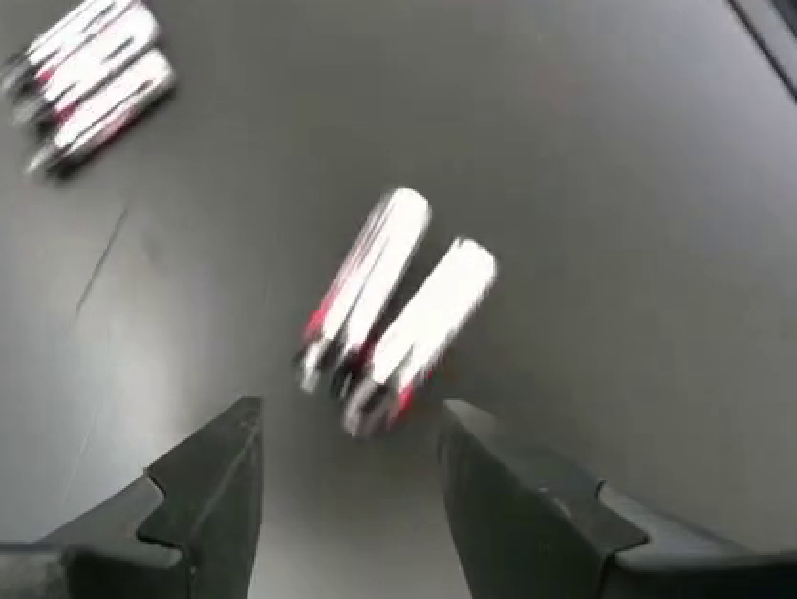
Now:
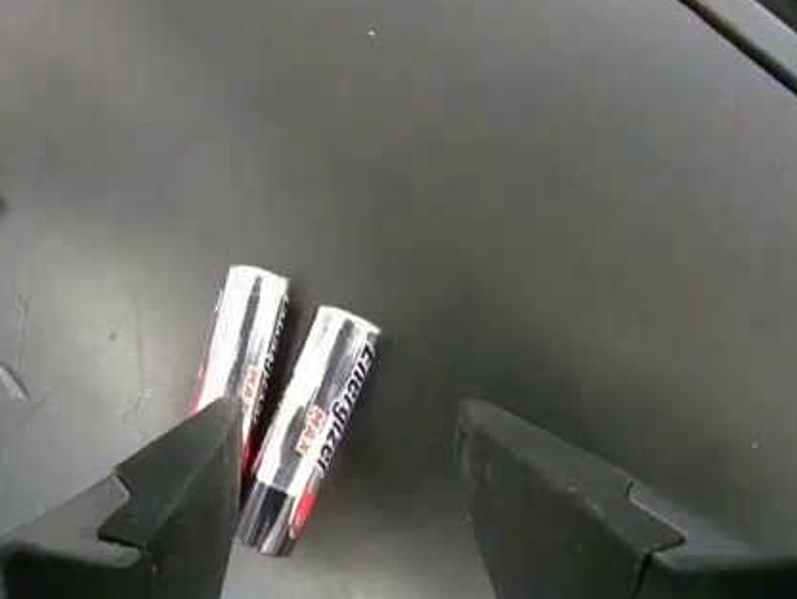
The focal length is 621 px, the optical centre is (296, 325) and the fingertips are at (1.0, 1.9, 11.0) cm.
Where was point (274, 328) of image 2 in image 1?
[411, 249]
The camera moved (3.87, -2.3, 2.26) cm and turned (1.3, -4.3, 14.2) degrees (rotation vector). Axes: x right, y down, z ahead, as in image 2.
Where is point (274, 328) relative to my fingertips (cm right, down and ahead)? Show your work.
Same point in image 1: (411, 249)
Lens distortion: small
With the camera's turn undone = (411, 249) rotated by (-1.3, 4.3, -14.2) degrees = (438, 230)
Disparity in x = 438 - 274 = 164 px
Pixels from centre = 438 - 296 = 142 px
Depth = (focal length * move right - pixels from centre * move ahead) / disparity = (621 * 3.87 - 142 * 2.26) / 164 = (2403.27 - 320.92) / 164 = 2082.35 / 164 = 12.7 cm
Right of the camera = (x - centre x) * depth / focal length = (274 - 296) * 12.7 / 621 = -0.4 cm
Down from the camera = (y - centre y) * depth / focal length = (328 - 325) * 12.7 / 621 = 0.1 cm
From the fingertips = (right, down, depth) - fingertips = (-0.4, 0.1, 12.7) - (1.0, 1.9, 11.0) = (-1.4, -1.8, 1.7) cm
Is that point where the fingertips would close? no
